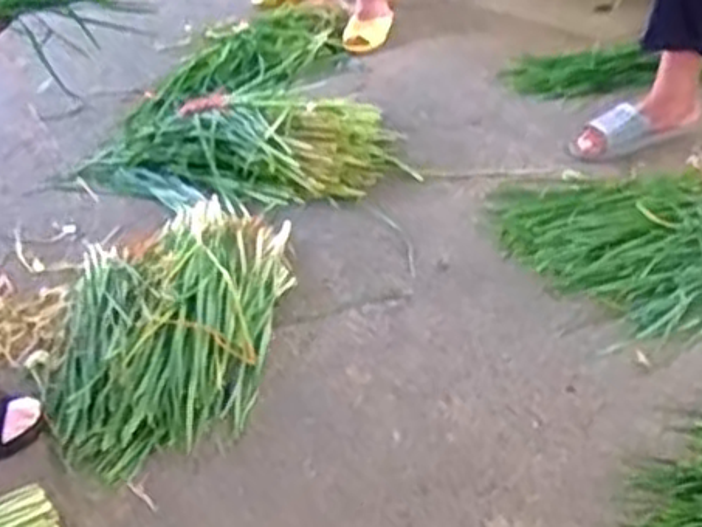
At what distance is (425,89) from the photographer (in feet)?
7.08

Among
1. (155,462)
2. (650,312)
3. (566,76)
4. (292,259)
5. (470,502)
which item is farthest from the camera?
(566,76)

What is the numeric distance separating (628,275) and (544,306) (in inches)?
5.22

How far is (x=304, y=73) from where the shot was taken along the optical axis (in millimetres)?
2238

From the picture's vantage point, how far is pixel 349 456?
46.47 inches

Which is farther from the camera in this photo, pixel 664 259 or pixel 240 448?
pixel 664 259

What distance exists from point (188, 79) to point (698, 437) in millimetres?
1535

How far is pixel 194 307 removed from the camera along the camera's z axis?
4.479ft

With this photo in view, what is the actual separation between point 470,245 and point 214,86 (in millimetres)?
928

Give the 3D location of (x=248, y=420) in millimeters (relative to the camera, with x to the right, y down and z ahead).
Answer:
(-132, 203, 1259)

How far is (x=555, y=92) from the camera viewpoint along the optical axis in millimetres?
2040

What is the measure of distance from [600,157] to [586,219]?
29.5cm

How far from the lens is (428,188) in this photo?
173.5 cm

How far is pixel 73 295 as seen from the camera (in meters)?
1.51

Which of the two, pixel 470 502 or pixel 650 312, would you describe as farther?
pixel 650 312

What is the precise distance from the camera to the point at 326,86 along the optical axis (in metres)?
2.07

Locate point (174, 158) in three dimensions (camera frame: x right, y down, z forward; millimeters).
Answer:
(-330, -196, 1823)

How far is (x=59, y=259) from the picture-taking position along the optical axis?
1.64 metres

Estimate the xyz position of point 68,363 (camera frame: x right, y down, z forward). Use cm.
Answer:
(-39.3, 13.9, 136.3)

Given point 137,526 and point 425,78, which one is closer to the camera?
point 137,526

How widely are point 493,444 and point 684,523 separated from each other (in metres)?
0.24

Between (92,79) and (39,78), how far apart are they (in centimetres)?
11.7

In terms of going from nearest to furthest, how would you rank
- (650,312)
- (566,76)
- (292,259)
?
(650,312)
(292,259)
(566,76)
